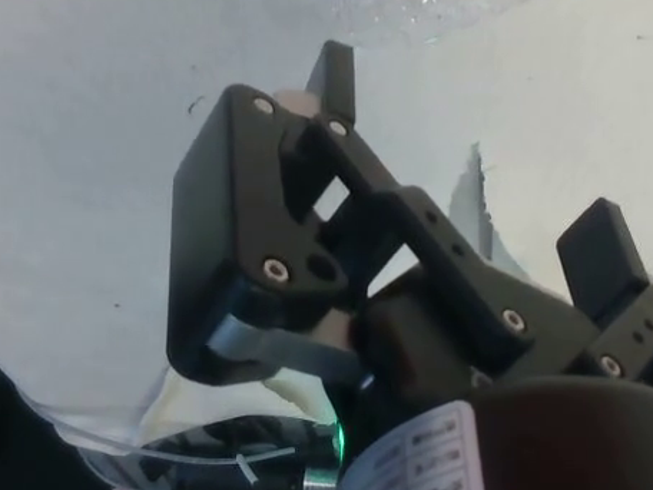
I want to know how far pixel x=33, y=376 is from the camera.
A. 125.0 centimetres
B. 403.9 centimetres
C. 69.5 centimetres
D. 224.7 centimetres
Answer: C
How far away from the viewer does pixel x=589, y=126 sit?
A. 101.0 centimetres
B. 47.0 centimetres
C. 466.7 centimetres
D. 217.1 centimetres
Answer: B
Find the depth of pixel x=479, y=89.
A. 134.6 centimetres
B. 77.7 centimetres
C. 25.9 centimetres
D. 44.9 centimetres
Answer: D
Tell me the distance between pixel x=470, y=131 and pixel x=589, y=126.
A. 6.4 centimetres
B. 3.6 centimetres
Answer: A
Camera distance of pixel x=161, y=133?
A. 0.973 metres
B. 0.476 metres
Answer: B
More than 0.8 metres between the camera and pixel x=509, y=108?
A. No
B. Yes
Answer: A
